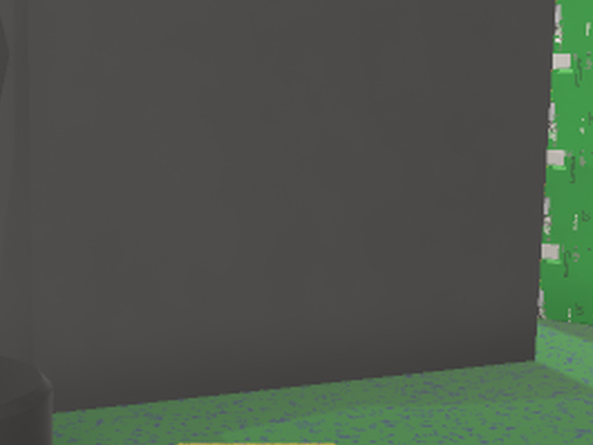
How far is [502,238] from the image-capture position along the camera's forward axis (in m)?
0.679

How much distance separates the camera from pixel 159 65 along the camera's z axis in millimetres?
560

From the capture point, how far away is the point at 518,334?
2.269 feet

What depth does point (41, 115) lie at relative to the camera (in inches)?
20.91

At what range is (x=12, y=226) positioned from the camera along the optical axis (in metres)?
0.554

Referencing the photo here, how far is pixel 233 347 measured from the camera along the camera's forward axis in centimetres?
59.4

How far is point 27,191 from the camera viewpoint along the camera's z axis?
533mm

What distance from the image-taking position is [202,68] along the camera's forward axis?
572 mm

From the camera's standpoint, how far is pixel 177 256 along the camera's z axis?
22.57 inches
